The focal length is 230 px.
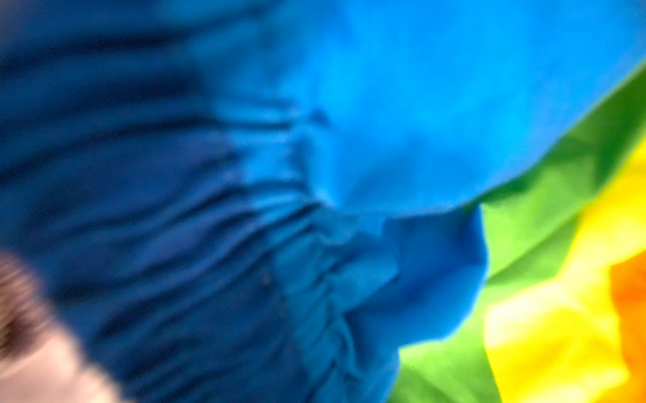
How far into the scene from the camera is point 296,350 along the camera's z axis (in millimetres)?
109

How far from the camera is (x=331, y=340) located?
118 millimetres

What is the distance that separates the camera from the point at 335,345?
11.9 centimetres
